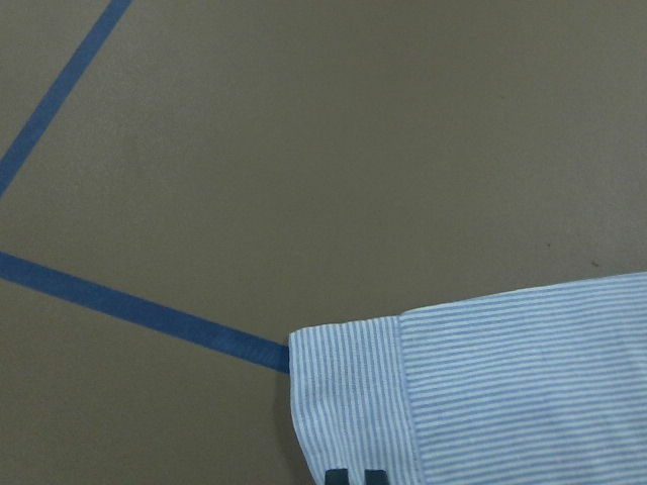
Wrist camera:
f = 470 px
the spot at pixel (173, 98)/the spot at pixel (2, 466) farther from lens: the spot at pixel (173, 98)
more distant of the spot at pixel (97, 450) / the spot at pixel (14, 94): the spot at pixel (14, 94)
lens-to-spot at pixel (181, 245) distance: 195 millimetres
